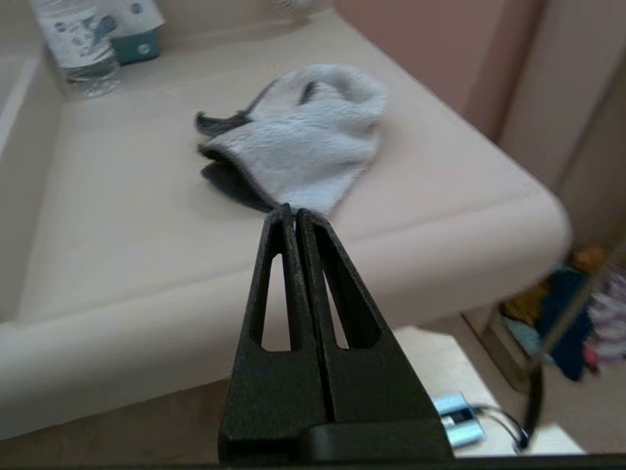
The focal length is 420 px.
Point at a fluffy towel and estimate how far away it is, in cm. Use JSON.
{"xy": [293, 147], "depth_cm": 29.6}
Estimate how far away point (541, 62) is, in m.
0.678
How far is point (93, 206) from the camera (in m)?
0.338
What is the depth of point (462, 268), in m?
0.277
